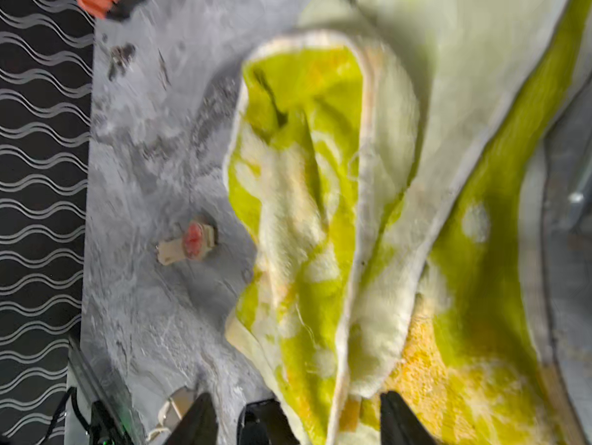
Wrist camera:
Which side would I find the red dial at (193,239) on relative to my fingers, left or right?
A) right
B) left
B
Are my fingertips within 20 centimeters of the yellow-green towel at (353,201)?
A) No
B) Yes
B
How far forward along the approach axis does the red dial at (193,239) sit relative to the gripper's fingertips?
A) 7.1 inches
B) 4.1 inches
A
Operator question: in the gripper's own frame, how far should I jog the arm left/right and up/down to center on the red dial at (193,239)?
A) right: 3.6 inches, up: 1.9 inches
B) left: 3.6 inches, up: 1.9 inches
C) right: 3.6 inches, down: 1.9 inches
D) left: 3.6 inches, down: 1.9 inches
D
